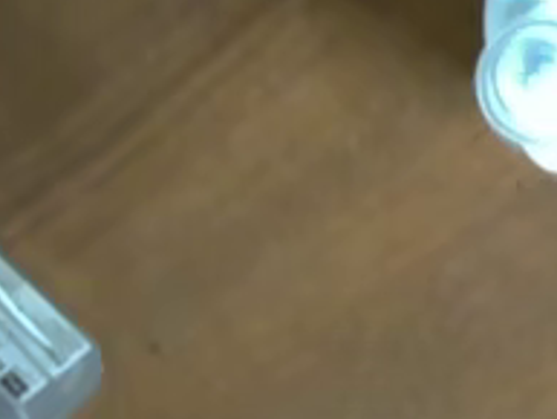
Say the depth of pixel (131, 359). 41.5 centimeters
What distance is pixel (53, 131) from the camera at? 40.1 centimeters
depth of pixel (163, 212) 39.5 centimeters
